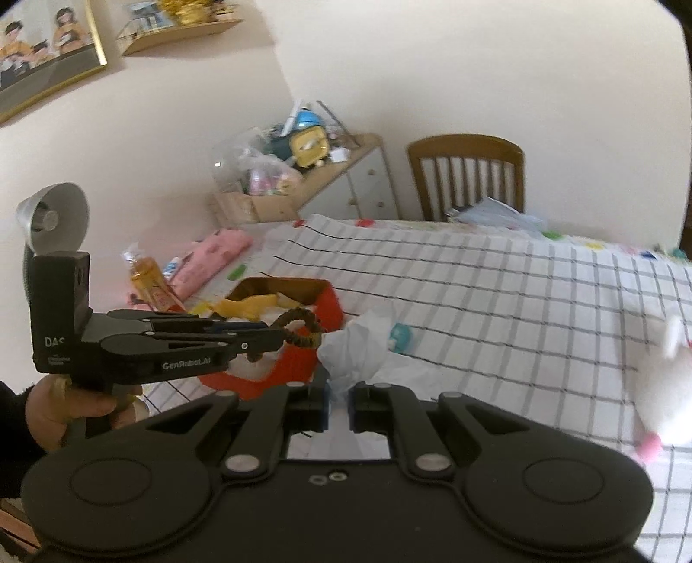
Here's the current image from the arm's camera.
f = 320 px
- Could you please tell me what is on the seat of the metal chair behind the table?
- The chair is actually wooden, and its seat is hidden.
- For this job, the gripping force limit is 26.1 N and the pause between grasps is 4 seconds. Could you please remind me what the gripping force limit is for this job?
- The limit is 26.1 N.
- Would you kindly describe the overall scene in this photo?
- A table with a white checked cloth fills much of the view, with a wooden chair and a cluttered cabinet behind it. On the left, a hand holds a black gripper device near a red container on the table. A framed picture and a small shelf hang on the pale wall.
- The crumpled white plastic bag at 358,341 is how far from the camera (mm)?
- 131 millimeters.
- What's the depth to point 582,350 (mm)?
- About 295 millimeters from the camera.
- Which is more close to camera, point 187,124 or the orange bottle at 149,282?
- the orange bottle at 149,282
